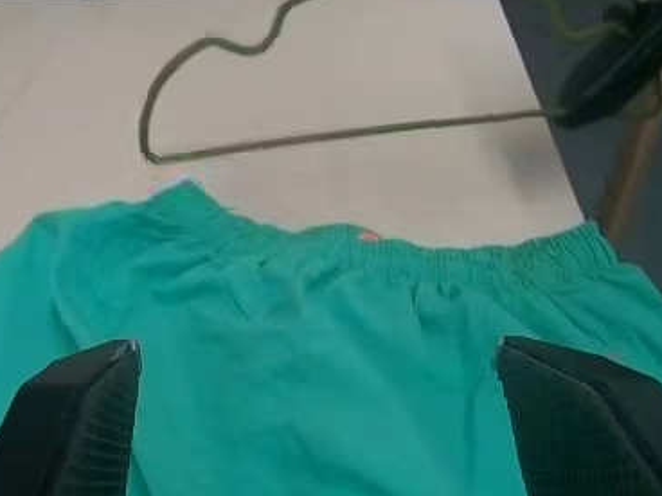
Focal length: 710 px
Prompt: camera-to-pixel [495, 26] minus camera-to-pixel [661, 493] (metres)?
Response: 0.548 m

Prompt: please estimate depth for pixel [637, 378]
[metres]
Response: 0.083 m

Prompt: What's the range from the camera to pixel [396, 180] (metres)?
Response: 0.435 m

